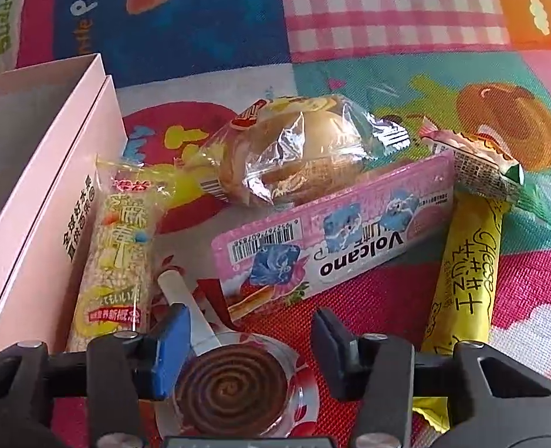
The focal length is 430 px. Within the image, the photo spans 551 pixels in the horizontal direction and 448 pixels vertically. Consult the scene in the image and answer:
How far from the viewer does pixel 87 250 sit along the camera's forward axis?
20.1cm

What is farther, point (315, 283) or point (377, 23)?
point (377, 23)

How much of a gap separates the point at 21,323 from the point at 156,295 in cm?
6.0

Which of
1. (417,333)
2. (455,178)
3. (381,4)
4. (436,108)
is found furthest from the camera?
(381,4)

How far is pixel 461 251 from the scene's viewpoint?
180 mm

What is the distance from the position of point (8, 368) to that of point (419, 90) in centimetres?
30.0

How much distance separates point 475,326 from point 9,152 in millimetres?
300

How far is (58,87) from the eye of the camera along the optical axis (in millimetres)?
242

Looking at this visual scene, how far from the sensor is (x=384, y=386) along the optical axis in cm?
7.5

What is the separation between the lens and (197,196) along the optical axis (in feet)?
0.787

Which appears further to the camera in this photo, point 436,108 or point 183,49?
point 183,49

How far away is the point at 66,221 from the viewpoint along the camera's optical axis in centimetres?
18.2

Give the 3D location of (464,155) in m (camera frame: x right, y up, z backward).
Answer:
(0.089, 0.031, -0.191)

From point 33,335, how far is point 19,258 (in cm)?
2.9

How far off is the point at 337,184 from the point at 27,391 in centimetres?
13.9

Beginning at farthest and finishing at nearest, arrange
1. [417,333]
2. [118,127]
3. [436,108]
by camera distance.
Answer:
[436,108] > [118,127] > [417,333]

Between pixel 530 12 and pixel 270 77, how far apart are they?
0.254 meters

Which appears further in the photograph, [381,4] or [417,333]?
[381,4]

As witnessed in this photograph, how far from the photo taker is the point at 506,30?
0.320m

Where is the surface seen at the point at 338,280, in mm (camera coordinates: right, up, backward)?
(28, -25, -192)

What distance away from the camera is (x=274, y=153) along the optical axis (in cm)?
16.8

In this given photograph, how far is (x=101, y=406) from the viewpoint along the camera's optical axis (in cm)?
6.5

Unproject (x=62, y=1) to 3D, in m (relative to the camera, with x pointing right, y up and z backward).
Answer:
(-0.188, 0.198, -0.321)
